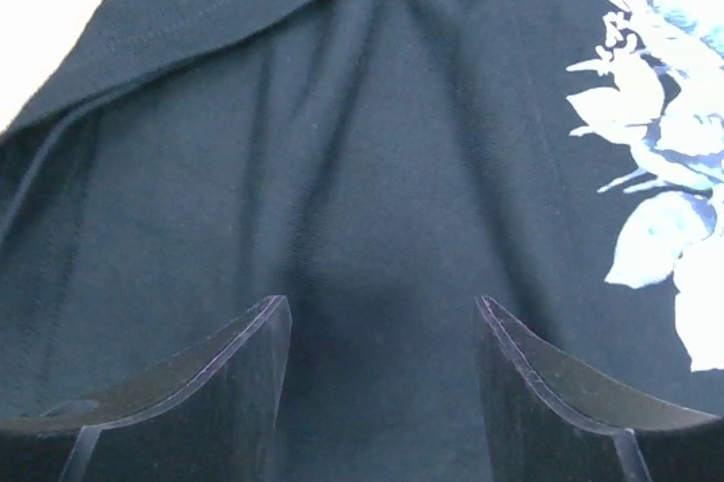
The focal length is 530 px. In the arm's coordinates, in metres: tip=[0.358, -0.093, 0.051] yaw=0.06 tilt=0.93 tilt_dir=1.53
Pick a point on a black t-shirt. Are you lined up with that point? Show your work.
Black t-shirt: pixel (380, 120)
Where the gripper would land if lowered straight down: (369, 303)
Error right in the image: about 0.004 m
Error up in the image: about 0.065 m
Image right, in the arm's axes = (cos(yaw), sin(yaw)) = (cos(0.06), sin(0.06)) = (0.998, 0.060)
Image up, in the arm's axes = (-sin(yaw), cos(yaw)) = (-0.060, 0.998)
Move = error right * image right + error up * image up = 0.004 * (0.998, 0.060) + 0.065 * (-0.060, 0.998) = (0.000, 0.065) m
Goal = tip + move = (0.358, -0.093) + (0.000, 0.065) = (0.358, -0.028) m
Length of the move = sqrt(0.000^2 + 0.065^2) = 0.065 m
Lined up (within 0.02 m)? 0.065 >= 0.02, so no
